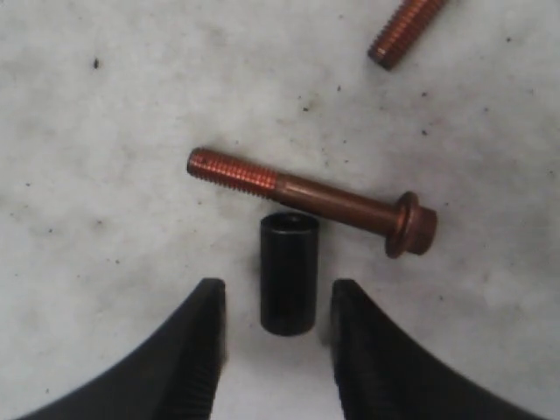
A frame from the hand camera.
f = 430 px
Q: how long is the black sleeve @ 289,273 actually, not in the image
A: about 1.5 inches
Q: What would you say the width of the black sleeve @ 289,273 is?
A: about 0.7 inches
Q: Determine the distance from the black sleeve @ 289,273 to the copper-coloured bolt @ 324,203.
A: about 0.9 inches
